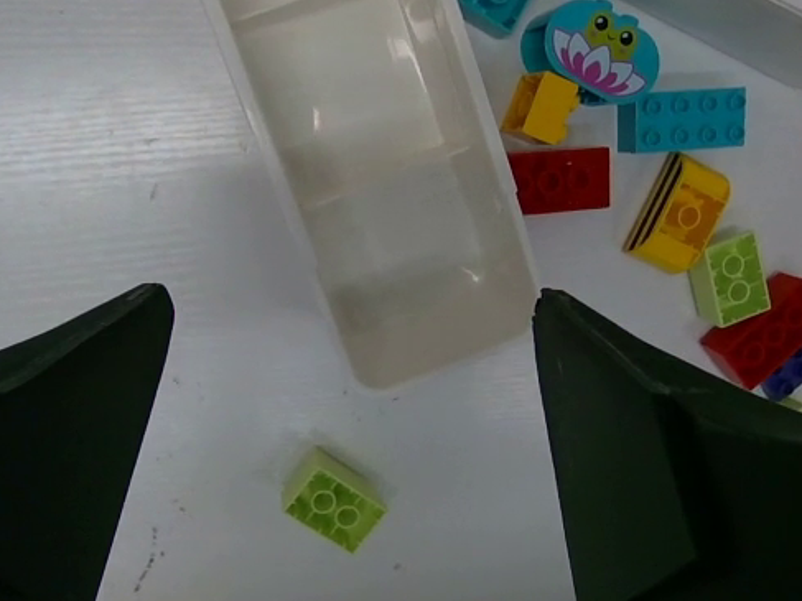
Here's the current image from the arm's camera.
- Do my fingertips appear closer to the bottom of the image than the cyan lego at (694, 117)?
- Yes.
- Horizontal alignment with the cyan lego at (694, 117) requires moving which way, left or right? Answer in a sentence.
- The lateral correction needed for the cyan lego at (694, 117) is to the right.
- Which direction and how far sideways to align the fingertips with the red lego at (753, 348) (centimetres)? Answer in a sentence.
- The left/right displacement of the red lego at (753, 348) relative to the tool tip is 22.3 centimetres to the right.
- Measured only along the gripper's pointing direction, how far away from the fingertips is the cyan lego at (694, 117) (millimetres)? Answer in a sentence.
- Projected onto the approach axis, the distance from the fingertips to the cyan lego at (694, 117) comes to 180 millimetres.
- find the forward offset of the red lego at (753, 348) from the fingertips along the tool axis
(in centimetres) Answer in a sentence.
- The fingertips would come level with the red lego at (753, 348) after a forward move of 9.8 centimetres.
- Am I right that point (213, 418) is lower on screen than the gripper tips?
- Yes.
